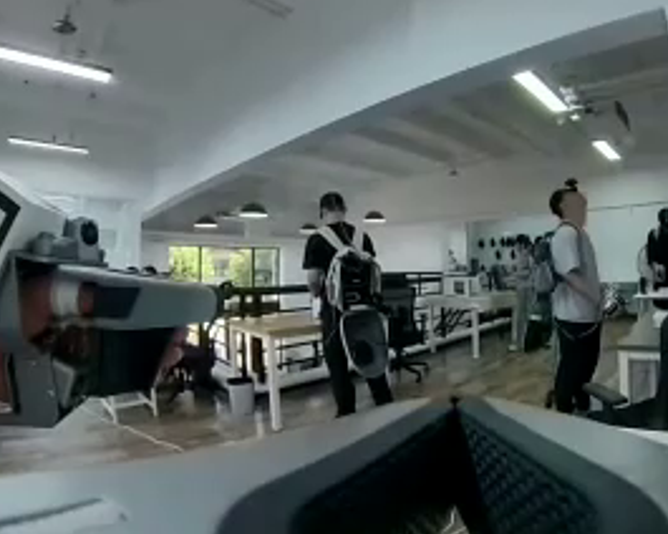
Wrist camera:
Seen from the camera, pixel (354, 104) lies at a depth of 224.2 cm.
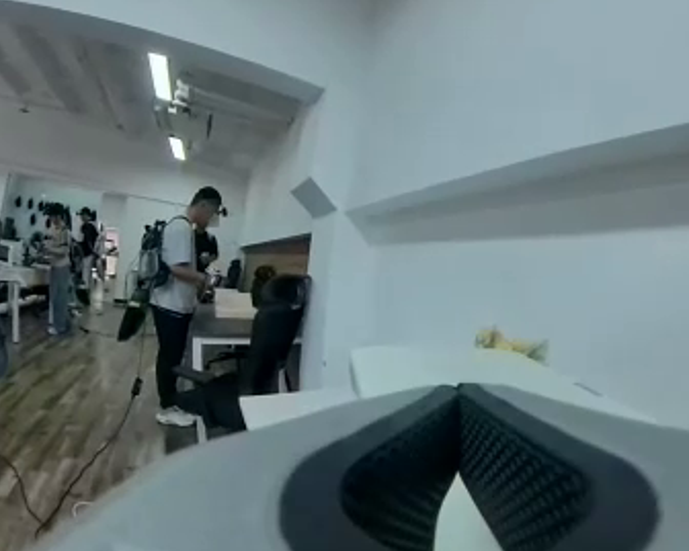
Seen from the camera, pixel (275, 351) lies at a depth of 164.8 cm.
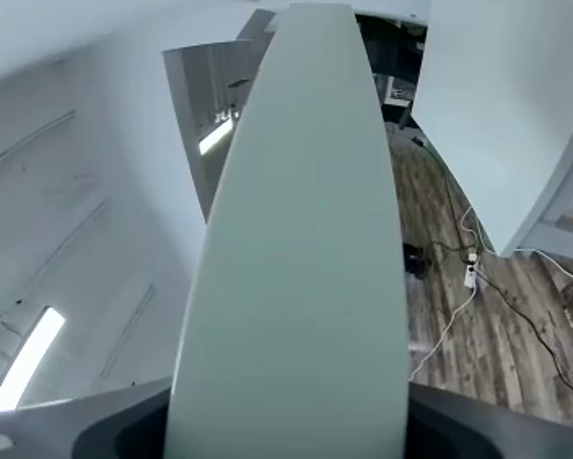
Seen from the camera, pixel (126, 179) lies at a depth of 201.2 cm.
